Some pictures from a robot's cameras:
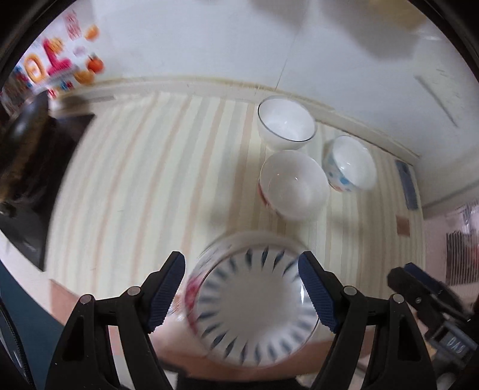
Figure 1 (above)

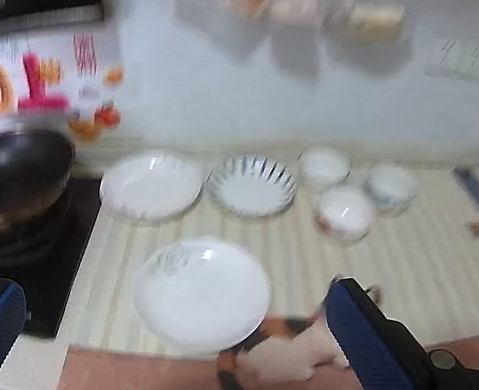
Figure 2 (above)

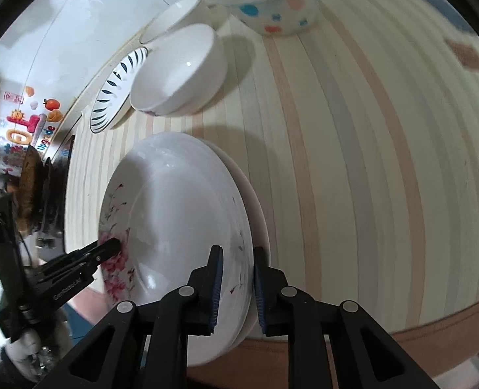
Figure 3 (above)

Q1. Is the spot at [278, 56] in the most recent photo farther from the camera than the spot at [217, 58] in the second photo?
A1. no

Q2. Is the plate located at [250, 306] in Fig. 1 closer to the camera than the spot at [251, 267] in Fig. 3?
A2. no

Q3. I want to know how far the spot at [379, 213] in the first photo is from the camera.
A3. roughly 33.7 cm

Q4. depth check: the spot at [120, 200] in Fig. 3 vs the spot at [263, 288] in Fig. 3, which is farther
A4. the spot at [120, 200] in Fig. 3

